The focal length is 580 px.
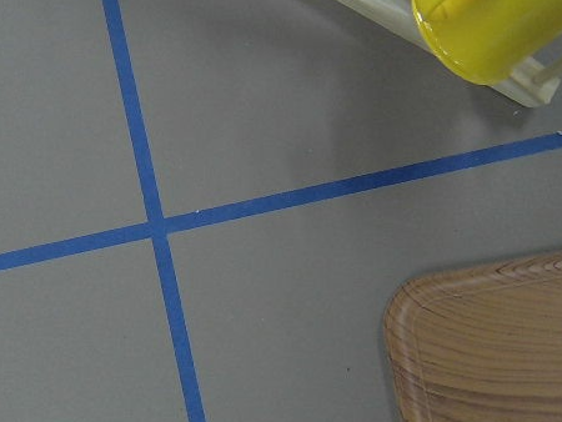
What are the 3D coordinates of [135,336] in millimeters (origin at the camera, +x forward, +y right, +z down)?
(355, -90, 78)

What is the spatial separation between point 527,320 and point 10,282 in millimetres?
318

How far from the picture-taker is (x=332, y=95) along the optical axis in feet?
1.239

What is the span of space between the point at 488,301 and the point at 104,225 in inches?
9.48

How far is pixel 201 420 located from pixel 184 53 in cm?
23.2

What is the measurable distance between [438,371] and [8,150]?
0.983 ft

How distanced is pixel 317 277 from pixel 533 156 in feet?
0.523

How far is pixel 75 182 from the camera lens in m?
0.359

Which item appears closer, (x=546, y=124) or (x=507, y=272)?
(x=507, y=272)

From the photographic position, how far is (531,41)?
299 mm

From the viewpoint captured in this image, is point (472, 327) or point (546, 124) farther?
point (546, 124)

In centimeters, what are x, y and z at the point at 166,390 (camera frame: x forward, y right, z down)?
(35.4, -7.1, 11.1)

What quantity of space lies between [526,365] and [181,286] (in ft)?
0.700

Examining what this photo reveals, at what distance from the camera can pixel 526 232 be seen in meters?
0.381

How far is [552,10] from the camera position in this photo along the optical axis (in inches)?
11.06

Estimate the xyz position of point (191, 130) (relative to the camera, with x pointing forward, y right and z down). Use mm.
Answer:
(368, -57, -52)

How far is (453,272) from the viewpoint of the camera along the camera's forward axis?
0.367 m

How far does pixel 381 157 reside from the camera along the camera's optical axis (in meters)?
0.377

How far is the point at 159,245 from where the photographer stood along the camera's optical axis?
360 mm

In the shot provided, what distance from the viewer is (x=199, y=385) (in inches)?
14.00
